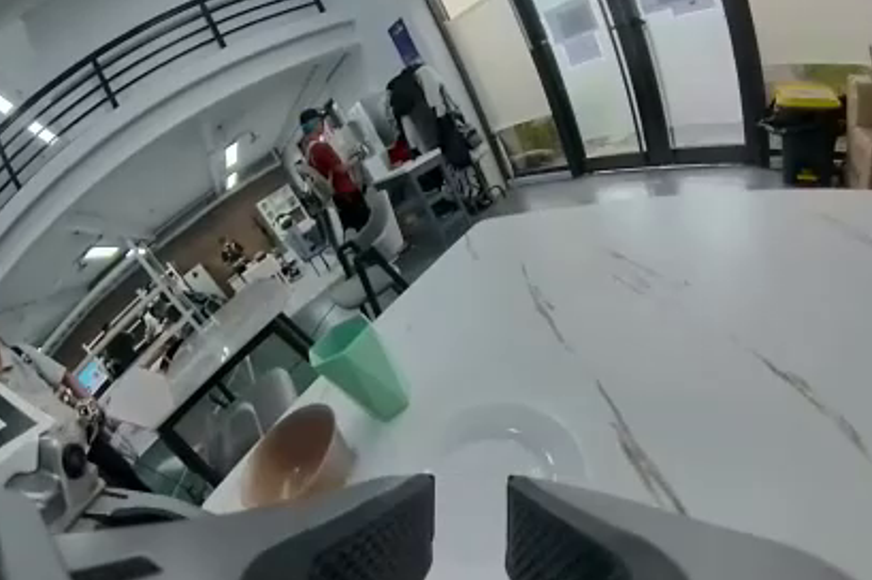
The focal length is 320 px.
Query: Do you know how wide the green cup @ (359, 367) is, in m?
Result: 0.054 m
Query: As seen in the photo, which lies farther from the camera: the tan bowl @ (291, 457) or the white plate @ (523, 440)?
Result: the tan bowl
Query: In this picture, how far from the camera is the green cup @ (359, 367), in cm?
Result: 27.1 cm
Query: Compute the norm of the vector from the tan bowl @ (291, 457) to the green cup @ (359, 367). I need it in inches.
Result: 5.4 in
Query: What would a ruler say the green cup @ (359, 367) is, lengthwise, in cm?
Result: 10.3 cm
